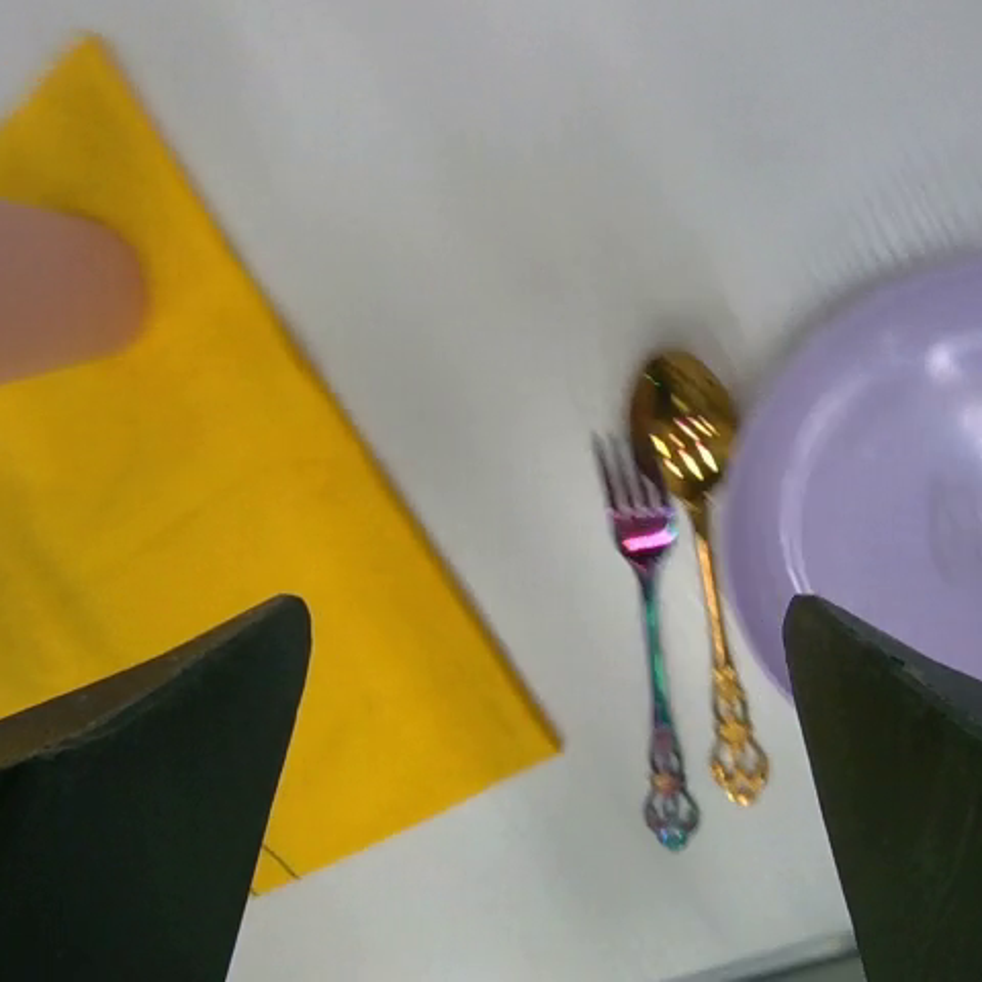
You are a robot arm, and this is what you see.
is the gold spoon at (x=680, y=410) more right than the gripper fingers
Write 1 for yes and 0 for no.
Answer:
1
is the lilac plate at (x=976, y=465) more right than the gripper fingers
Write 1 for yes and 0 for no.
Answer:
1
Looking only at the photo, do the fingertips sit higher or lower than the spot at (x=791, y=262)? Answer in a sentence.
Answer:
The fingertips are lower in the photo.
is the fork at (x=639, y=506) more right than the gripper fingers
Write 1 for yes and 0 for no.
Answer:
1
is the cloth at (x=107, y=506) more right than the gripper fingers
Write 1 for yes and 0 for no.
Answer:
0
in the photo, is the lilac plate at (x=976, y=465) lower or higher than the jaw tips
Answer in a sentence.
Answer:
The lilac plate at (x=976, y=465) is higher in the photo.
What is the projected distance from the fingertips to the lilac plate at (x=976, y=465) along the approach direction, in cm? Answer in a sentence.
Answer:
The forward distance from the fingertips along the gripper's axis to the lilac plate at (x=976, y=465) is 11.7 cm.
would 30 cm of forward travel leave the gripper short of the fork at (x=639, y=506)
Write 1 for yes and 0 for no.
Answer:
0
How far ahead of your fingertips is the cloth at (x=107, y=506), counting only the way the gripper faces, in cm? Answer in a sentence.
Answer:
Moving straight along its axis, the tool tip reaches the level of the cloth at (x=107, y=506) after 17.4 cm.
